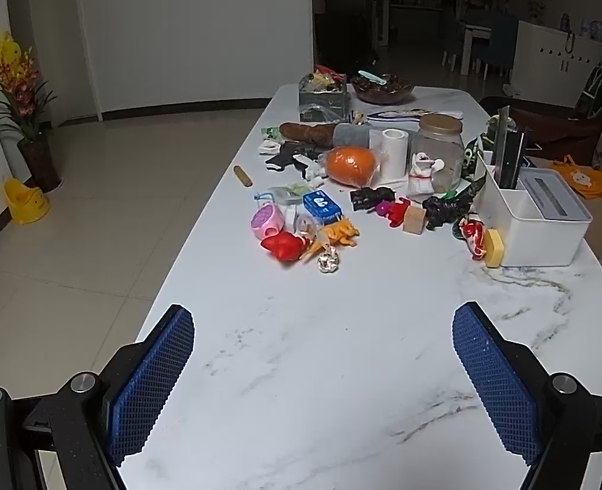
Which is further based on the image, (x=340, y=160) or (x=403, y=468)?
(x=340, y=160)

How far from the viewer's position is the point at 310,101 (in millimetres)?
1029

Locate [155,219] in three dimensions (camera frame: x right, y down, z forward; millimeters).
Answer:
(-843, -136, 1986)

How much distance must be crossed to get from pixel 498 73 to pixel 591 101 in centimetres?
335.6

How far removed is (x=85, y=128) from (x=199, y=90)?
1443 millimetres

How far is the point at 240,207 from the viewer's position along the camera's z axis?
73.9 centimetres

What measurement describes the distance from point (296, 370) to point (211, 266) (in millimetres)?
250

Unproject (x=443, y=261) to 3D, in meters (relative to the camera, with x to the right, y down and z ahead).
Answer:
(0.239, 0.031, 0.580)

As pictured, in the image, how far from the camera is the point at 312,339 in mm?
485

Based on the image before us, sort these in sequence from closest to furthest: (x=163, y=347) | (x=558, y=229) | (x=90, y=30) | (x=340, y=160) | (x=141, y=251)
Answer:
(x=163, y=347) < (x=558, y=229) < (x=340, y=160) < (x=141, y=251) < (x=90, y=30)

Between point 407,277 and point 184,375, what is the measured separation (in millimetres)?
364

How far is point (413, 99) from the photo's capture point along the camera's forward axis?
125.3 cm

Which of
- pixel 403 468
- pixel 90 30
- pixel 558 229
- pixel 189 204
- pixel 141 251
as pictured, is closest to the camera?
pixel 403 468

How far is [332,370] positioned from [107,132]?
3.632 metres

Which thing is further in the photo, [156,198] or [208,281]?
[156,198]

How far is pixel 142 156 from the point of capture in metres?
2.638

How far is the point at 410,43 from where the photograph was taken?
5.516 meters

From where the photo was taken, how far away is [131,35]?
2.860 metres

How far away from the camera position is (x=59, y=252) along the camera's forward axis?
177.9 cm

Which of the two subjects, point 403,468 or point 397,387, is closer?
point 403,468

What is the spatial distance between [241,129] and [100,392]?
9.994ft

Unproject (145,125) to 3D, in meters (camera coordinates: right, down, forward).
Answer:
(-1.551, -1.134, 3.204)

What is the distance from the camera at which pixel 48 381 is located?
116.2cm
